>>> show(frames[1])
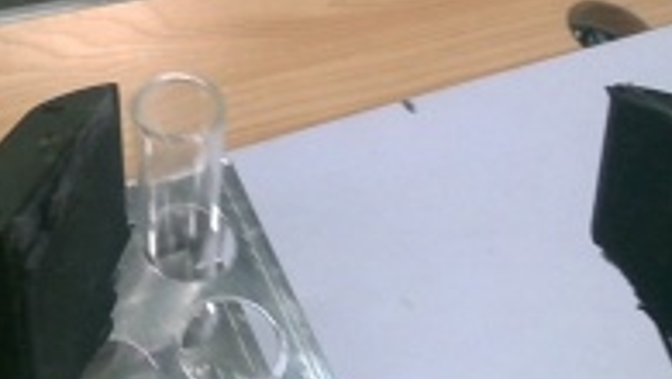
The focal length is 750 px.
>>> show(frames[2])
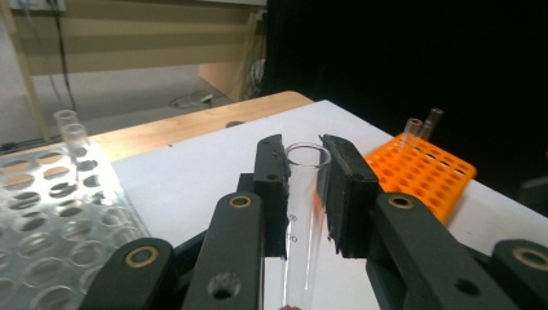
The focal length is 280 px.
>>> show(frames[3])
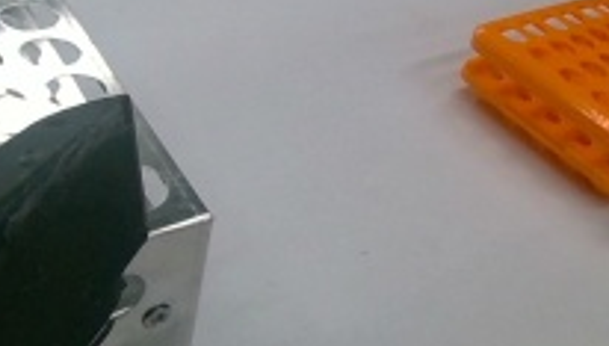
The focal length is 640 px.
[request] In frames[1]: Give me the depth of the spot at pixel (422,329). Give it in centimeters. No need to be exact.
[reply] 23 cm
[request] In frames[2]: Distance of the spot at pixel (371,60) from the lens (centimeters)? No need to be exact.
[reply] 119 cm
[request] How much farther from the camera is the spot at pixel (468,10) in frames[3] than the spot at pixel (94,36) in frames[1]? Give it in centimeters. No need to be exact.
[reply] 18 cm
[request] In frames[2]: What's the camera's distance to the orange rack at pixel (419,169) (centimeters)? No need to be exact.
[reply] 40 cm
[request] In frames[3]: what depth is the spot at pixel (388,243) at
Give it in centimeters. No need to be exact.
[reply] 29 cm
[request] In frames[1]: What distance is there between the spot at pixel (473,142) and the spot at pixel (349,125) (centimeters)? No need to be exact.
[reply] 5 cm
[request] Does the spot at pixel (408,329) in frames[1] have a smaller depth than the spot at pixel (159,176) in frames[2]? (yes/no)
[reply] yes
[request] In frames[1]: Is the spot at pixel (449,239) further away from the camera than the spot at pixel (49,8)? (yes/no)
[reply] no
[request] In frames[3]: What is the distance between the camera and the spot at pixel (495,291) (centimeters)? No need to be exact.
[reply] 28 cm
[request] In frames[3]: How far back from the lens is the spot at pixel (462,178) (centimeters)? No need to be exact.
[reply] 33 cm
